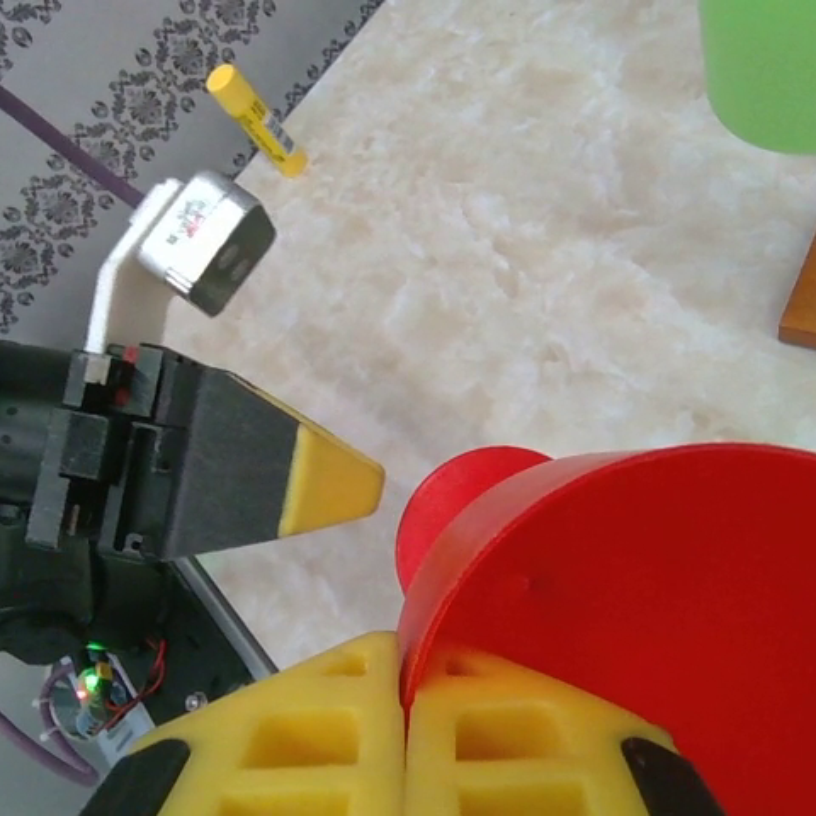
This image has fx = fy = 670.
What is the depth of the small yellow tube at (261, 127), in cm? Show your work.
Real size ≈ 10.7 cm
Opposite edges: (215, 69), (299, 174)
Size in pixels = √((299 - 215)² + (174 - 69)²) = 134 px
Depth = focal length · real size / size in pixels = 670 · 10.7 / 134 = 53.5 cm
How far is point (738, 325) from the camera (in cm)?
37.2
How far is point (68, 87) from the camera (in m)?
0.556
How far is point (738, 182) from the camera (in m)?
0.403
